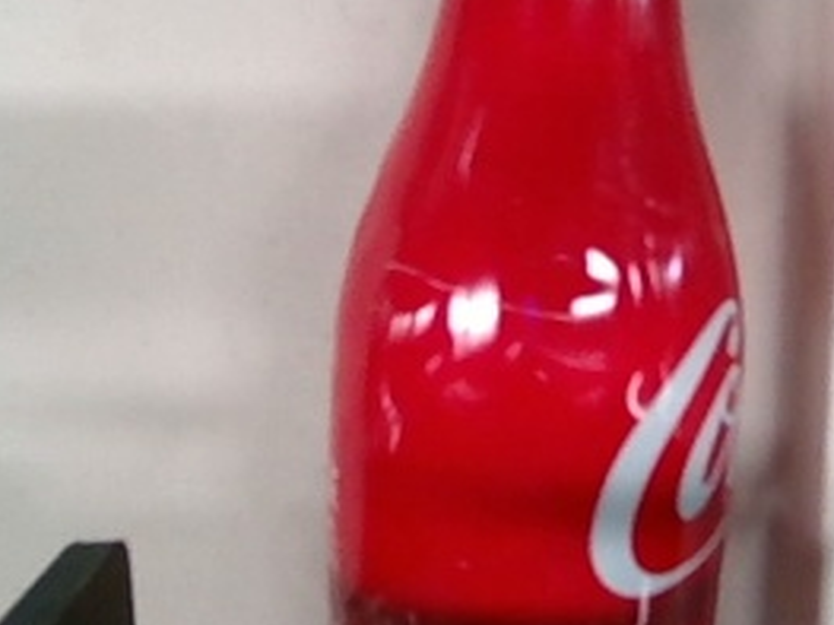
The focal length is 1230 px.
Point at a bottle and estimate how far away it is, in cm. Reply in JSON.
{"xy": [547, 429], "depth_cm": 13.7}
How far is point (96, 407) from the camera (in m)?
0.196
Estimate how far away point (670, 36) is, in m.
0.154
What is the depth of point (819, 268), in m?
0.186
